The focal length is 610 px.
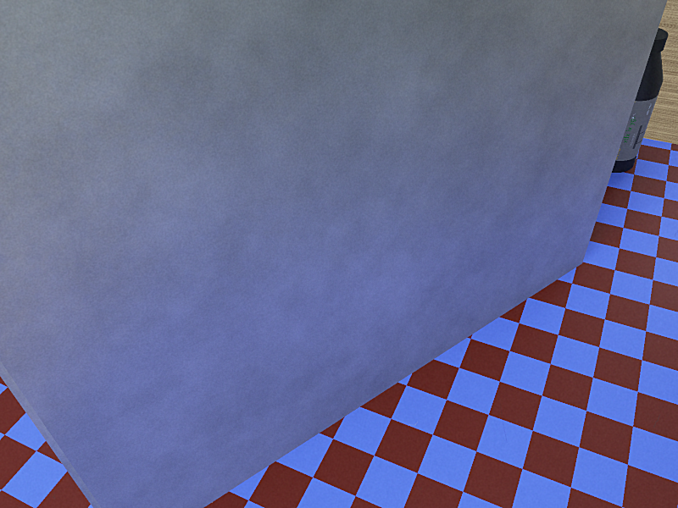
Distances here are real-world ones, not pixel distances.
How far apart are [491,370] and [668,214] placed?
26.7cm

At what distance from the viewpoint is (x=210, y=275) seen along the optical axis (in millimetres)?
279

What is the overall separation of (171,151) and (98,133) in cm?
2.9

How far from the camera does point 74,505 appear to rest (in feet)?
1.284

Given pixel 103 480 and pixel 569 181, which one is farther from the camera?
pixel 569 181

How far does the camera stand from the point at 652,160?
645 mm

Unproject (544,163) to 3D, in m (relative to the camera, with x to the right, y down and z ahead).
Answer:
(0.136, -0.060, 0.402)

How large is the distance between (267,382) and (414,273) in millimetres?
112

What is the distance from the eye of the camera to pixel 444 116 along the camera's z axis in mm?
315

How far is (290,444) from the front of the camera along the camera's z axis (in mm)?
407

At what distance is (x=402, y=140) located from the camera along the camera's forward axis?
0.305 m

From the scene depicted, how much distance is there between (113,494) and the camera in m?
0.326

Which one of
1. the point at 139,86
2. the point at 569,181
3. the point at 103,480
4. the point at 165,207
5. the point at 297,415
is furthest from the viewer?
the point at 569,181

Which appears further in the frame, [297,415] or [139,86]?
[297,415]

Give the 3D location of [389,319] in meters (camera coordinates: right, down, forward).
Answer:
(0.033, 0.043, 0.394)

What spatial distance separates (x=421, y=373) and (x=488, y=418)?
5.8cm

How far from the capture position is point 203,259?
271 millimetres

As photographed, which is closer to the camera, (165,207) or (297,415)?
(165,207)

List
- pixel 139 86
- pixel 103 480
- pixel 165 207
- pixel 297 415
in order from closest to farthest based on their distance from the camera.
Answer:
pixel 139 86 → pixel 165 207 → pixel 103 480 → pixel 297 415

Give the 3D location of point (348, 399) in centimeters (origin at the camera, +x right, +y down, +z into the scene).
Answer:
(0.7, 10.1, 42.1)

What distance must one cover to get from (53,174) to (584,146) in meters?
0.346

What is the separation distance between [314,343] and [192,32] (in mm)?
201

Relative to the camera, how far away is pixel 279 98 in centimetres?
24.7
